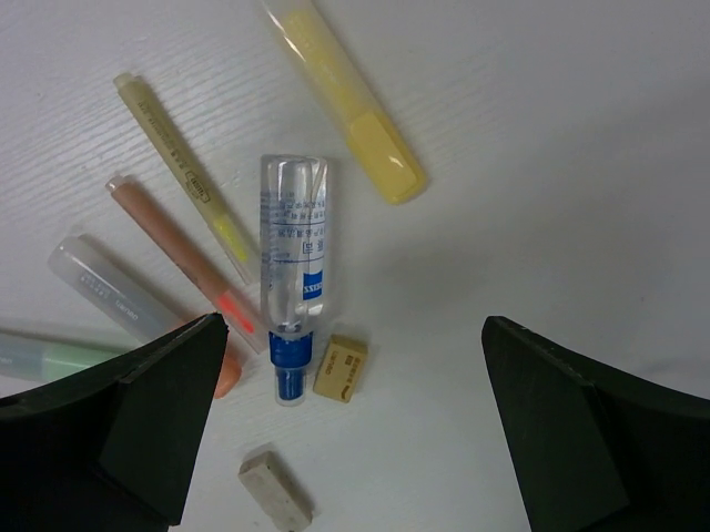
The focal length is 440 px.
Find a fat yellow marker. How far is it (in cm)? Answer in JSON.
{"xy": [312, 44], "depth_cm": 19.9}
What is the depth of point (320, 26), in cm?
19.8
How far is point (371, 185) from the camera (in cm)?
22.3
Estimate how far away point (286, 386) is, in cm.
23.0
